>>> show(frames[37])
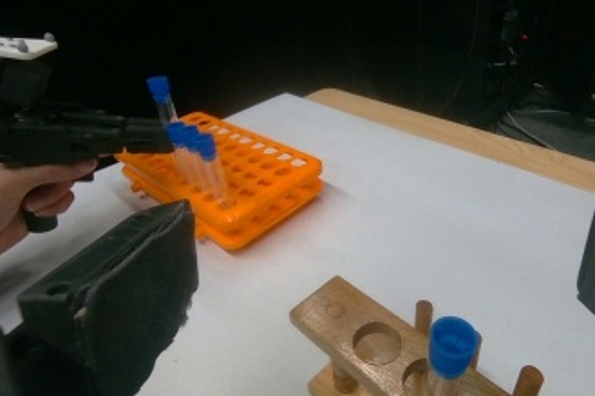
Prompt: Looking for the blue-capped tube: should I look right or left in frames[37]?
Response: left

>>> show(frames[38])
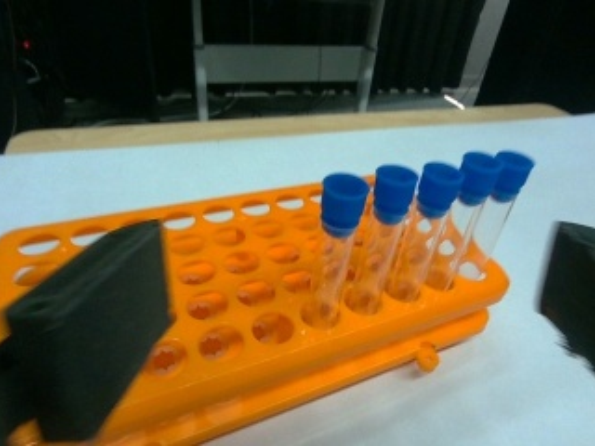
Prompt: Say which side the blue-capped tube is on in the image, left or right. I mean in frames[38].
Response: right

